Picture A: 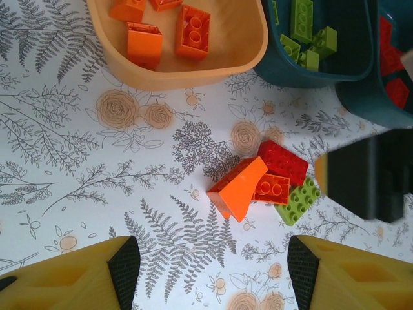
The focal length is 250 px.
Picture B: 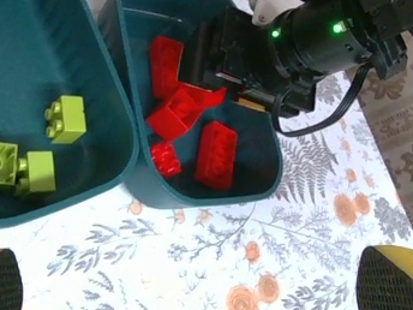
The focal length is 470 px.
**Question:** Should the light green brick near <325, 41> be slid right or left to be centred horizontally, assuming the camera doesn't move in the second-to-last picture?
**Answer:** left

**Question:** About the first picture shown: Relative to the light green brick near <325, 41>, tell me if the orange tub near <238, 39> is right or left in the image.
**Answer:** left

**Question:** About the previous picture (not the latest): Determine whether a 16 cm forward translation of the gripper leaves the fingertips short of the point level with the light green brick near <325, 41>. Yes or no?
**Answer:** yes

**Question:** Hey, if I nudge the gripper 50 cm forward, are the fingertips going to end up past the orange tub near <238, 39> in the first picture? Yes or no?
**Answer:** yes

